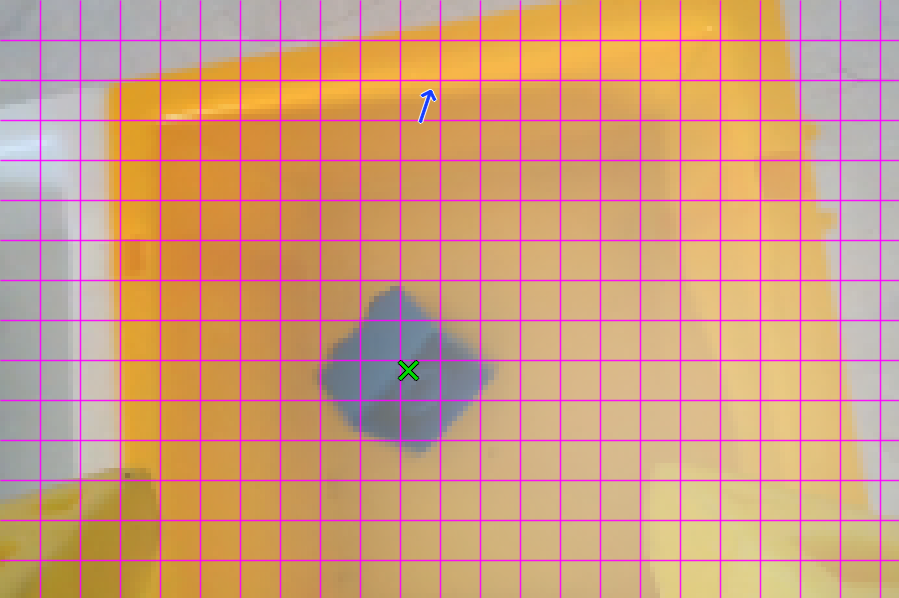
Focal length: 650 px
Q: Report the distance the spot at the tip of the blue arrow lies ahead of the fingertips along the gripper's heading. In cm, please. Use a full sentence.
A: Projected onto the approach axis, the distance from the fingertips to the spot at the tip of the blue arrow comes to 5 cm.
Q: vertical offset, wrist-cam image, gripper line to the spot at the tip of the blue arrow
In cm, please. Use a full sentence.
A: Measured in the wrist cam image, the spot at the tip of the blue arrow's vertical distance from the end effector's aim line is 5 cm up.
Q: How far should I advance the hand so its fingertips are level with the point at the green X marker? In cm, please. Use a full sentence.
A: Along where the gripper points, the separation between its tips and the point at the green X marker is 6 cm.
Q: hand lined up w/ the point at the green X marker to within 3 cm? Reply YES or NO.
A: YES.
